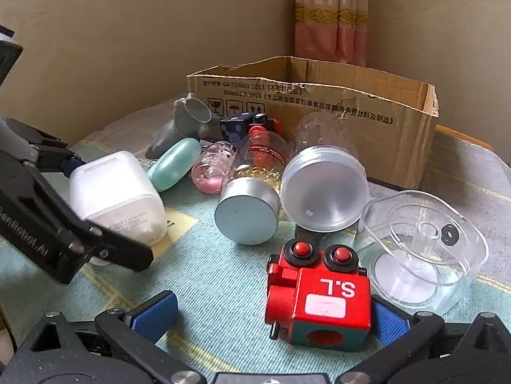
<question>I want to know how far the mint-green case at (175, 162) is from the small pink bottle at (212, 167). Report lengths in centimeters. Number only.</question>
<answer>3.0</answer>
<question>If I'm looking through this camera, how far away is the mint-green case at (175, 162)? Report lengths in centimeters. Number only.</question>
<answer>21.8</answer>
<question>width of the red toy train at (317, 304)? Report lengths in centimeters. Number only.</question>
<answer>5.0</answer>
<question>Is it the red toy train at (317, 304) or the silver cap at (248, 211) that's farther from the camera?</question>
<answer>silver cap</answer>
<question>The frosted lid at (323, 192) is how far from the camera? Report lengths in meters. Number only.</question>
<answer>0.166</answer>
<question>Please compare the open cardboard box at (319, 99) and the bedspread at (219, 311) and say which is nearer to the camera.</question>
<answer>bedspread</answer>
